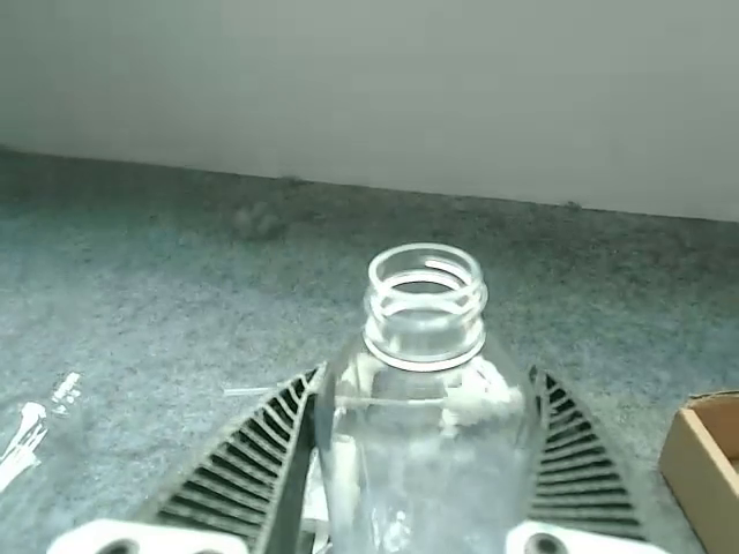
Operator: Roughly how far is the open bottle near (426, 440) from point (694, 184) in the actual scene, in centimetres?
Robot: Roughly 36.4 centimetres
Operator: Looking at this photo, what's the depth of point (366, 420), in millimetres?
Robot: Roughly 106 millimetres
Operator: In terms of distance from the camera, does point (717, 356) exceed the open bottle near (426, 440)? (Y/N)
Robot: Y
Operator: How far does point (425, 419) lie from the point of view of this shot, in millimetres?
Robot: Roughly 103 millimetres
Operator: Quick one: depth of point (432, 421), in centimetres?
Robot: Roughly 10.3 centimetres
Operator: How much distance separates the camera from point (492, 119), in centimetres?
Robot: Roughly 39.3 centimetres
